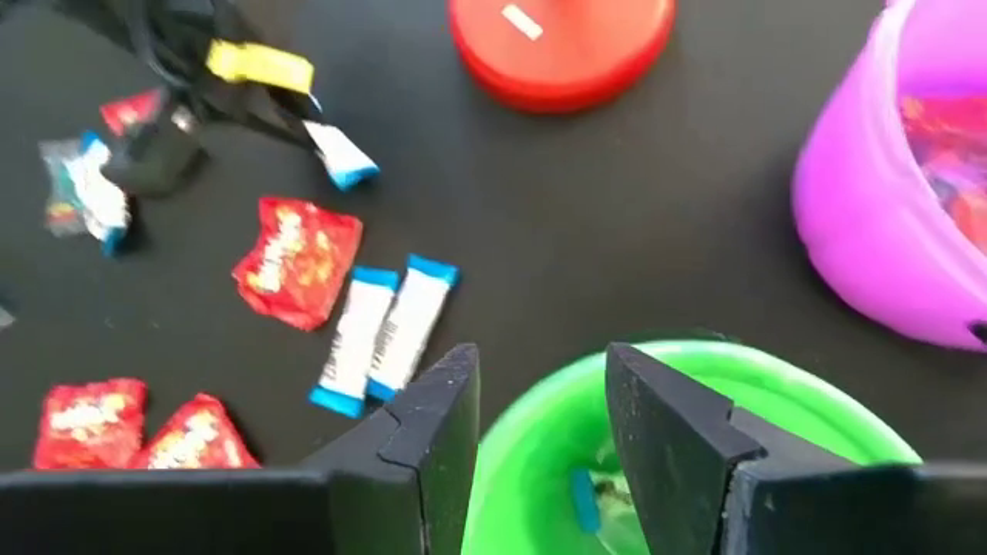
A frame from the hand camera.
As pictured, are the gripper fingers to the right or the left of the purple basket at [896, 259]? left
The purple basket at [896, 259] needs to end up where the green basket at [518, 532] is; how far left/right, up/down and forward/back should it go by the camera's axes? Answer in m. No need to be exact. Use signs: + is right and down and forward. [-0.15, 0.13, 0.04]
